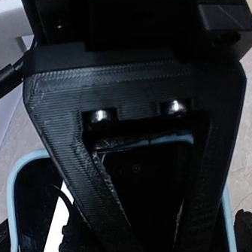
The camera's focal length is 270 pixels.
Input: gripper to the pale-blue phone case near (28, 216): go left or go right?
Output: left
